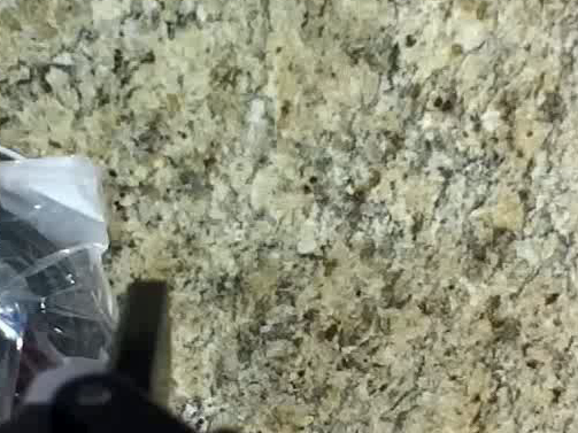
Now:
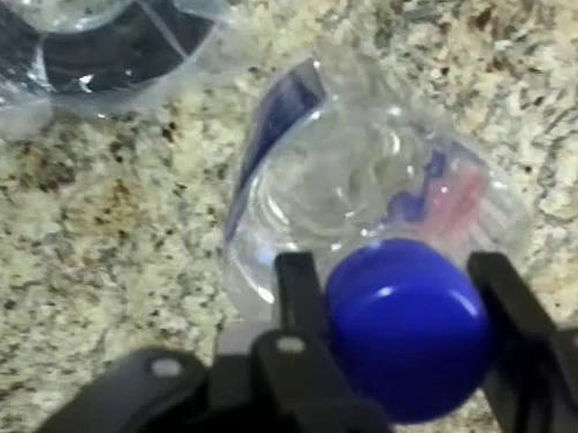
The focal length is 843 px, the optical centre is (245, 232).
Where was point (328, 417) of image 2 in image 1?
on the gripper
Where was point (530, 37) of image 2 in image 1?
[371, 342]
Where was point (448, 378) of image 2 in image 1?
moved
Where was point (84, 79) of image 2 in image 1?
out of view
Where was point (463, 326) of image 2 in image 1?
moved
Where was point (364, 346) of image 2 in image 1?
moved
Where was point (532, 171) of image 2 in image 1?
out of view
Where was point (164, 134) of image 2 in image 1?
out of view
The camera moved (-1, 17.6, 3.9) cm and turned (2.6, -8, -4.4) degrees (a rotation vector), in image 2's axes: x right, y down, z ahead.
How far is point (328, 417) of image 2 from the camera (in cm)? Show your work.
Match in image 1: it moves with the camera, so can't triangulate
Estimated depth: about 10.3 cm
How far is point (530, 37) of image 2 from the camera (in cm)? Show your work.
Match in image 1: (371, 342)
Lens distortion: small
Without the rotation = (371, 342) rotated by (-2.6, 8, 4.4) degrees = (485, 400)
Disparity in y = 400 - 37 = 363 px
Pixels from centre = 400 - 232 = 168 px
Depth = (focal length * move down - pixels from centre * move ahead) / disparity = (843 * 17.6 - 168 * 3.9) / 363 = (14836.8 - 655.2) / 363 = 14181.6 / 363 = 39.1 cm
